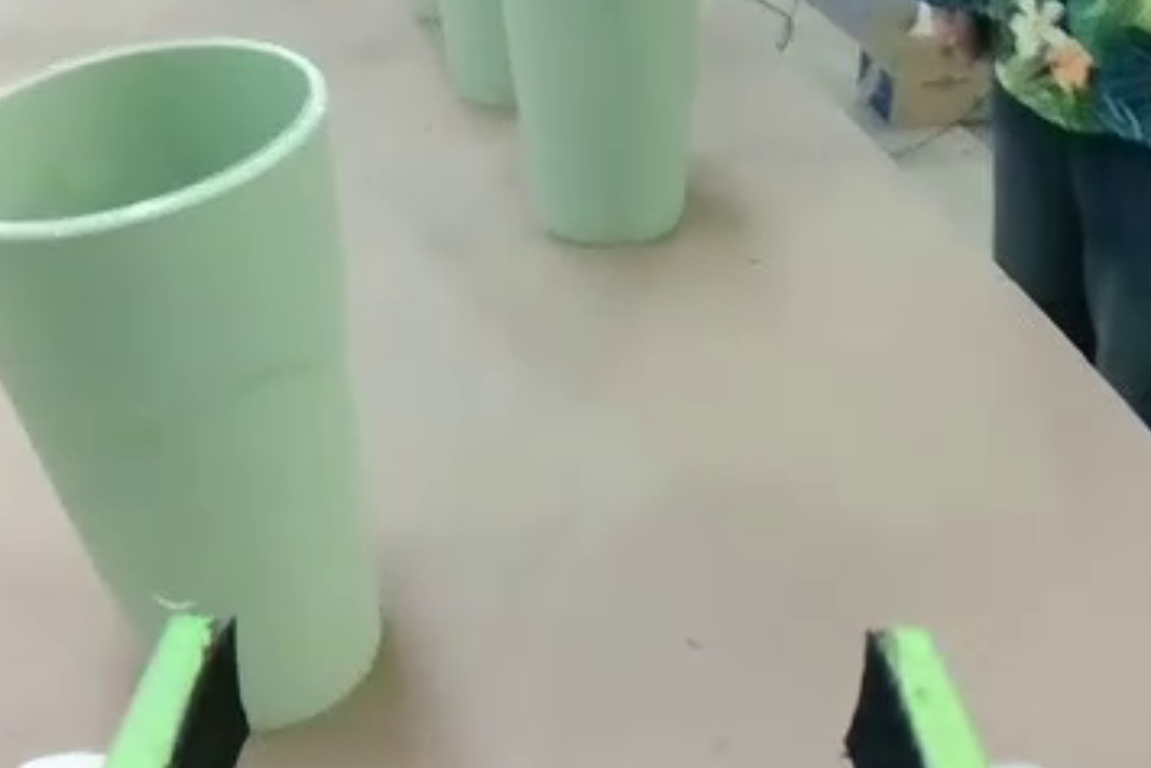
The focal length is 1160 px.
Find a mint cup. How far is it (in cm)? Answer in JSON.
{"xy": [179, 429], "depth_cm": 22.8}
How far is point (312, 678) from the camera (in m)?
0.290
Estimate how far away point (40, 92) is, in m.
0.261
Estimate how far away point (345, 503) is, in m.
0.275
